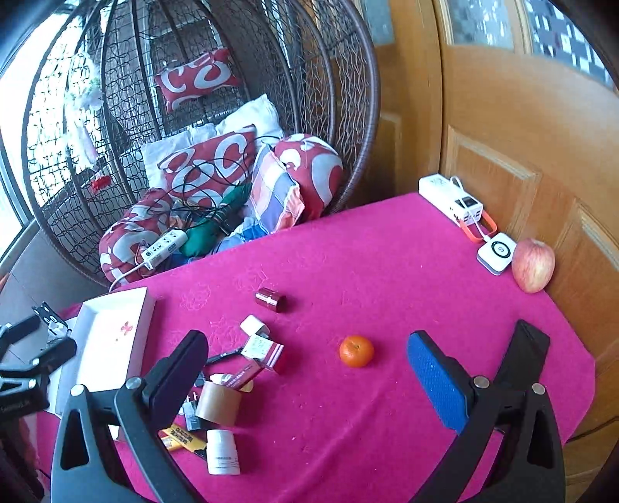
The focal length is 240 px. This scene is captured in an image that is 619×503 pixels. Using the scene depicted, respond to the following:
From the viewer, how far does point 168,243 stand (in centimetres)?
51.6

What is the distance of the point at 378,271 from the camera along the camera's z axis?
372 mm

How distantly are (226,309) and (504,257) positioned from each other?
48.4cm

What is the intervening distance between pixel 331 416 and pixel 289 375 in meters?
0.08

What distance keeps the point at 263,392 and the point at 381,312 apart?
0.638 ft

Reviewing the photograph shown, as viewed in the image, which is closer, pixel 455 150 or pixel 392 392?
pixel 392 392

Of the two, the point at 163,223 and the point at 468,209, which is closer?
the point at 468,209

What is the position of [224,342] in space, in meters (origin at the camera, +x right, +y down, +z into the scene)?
(-0.125, 0.123, 0.331)

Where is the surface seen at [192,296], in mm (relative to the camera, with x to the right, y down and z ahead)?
(-216, 67, 408)

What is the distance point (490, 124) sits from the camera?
28.7 cm

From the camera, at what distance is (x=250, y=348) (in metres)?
0.28

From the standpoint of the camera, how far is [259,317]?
353mm

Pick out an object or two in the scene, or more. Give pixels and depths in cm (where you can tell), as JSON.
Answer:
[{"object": "apple", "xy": [533, 264]}, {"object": "wicker hanging chair", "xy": [217, 115], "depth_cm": 81.9}, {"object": "white puck", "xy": [496, 252], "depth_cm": 31.6}, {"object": "power bank", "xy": [450, 201], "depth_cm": 40.0}, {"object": "orange", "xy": [356, 350], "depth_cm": 26.1}, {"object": "black phone", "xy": [526, 352]}]

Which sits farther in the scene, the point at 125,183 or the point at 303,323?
the point at 125,183

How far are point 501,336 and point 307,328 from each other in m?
0.29

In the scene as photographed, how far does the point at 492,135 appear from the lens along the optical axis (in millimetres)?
295

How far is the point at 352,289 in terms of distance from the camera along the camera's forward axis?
0.36m

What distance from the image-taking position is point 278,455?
0.681 feet
